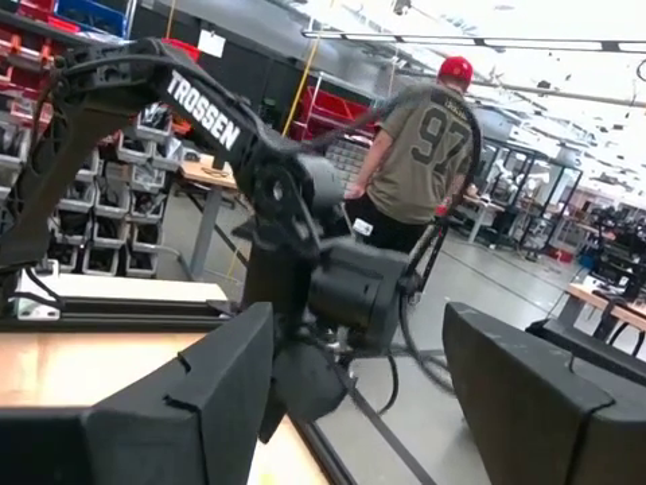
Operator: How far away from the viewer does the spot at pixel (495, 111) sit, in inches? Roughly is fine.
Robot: Estimated at 220in.
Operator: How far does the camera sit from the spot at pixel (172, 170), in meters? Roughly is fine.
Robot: 2.19m or so.
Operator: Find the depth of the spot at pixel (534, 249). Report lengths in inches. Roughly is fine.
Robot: Estimated at 223in.
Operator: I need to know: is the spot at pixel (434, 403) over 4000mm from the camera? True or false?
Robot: False.
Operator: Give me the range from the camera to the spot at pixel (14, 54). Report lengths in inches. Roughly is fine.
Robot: Around 78in.
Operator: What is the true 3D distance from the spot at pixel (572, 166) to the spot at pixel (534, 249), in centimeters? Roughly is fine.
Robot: It's about 112cm.
